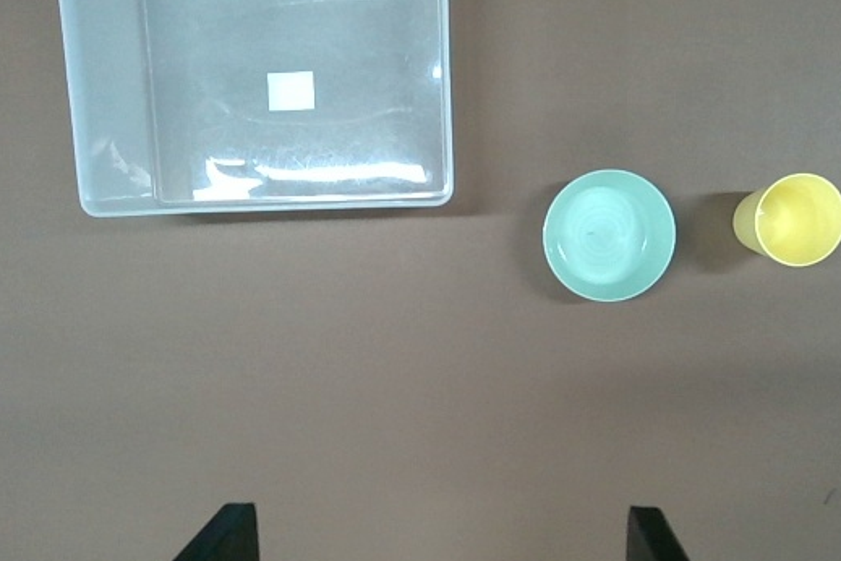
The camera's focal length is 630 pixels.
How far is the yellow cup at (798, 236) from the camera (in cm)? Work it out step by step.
True size ≈ 8.2 cm
Endpoints: (772, 184), (813, 265)
Size in the image = √((813 - 772)² + (265 - 184)²) = 91 px
Depth = focal length × true size / size in the image = 630 × 8.2 / 91 = 56.8 cm
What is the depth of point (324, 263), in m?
0.62
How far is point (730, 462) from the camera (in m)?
0.63
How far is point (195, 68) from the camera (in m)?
0.61
